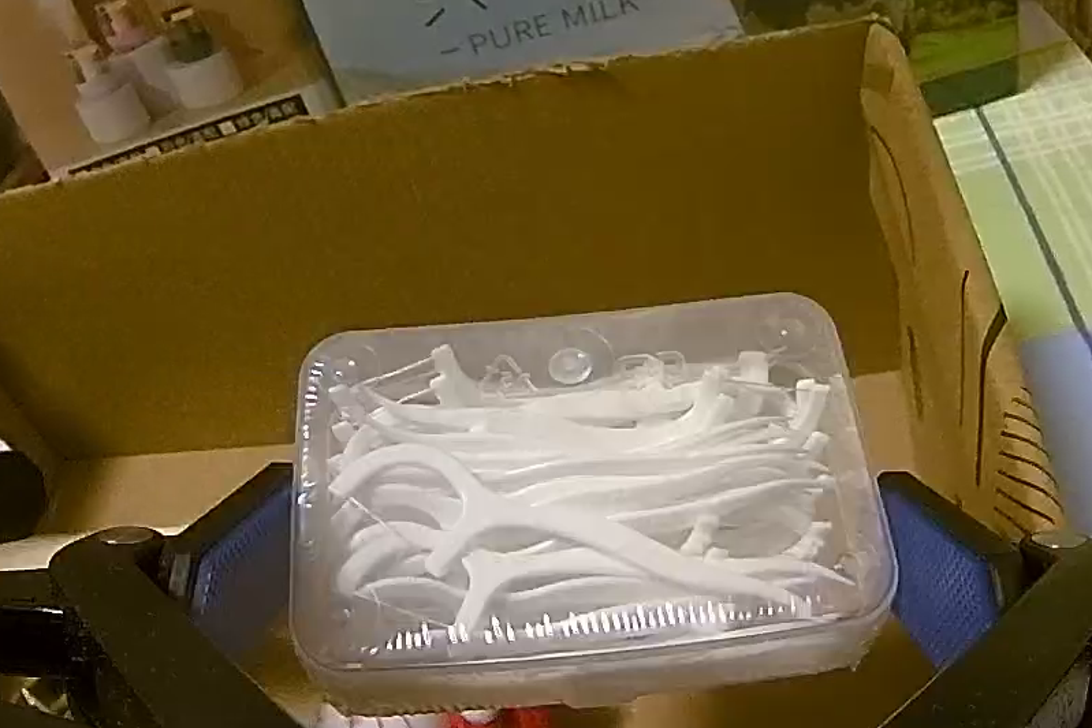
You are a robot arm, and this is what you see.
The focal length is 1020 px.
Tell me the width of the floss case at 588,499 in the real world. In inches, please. 2.8 inches
